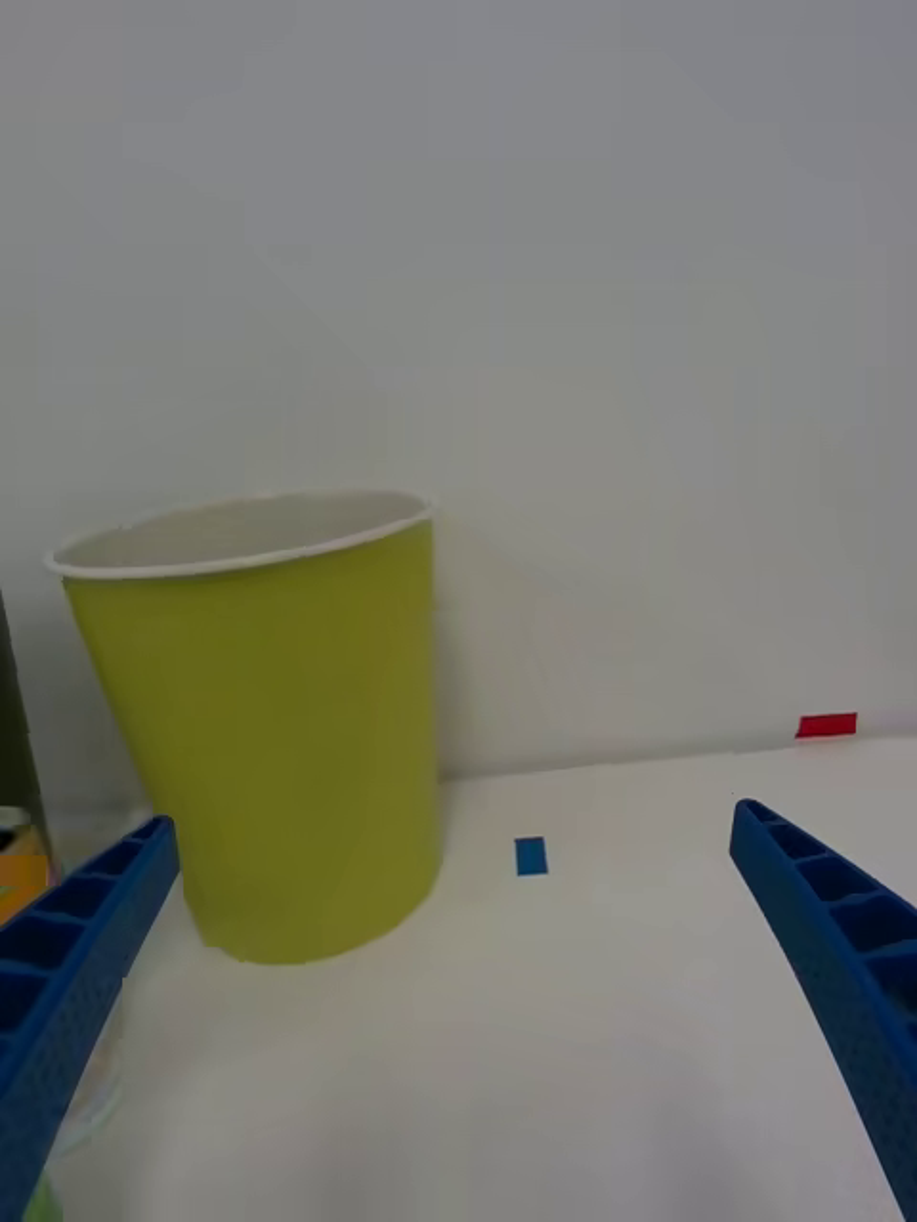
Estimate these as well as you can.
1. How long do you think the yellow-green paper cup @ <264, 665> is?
0.282 m
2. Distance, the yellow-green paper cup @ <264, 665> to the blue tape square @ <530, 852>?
0.236 m
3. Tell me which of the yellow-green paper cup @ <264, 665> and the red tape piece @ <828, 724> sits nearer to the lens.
the yellow-green paper cup
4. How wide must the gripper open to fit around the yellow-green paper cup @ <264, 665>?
0.159 m
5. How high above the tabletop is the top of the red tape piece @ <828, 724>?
0.015 m
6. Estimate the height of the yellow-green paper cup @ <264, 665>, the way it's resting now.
0.229 m
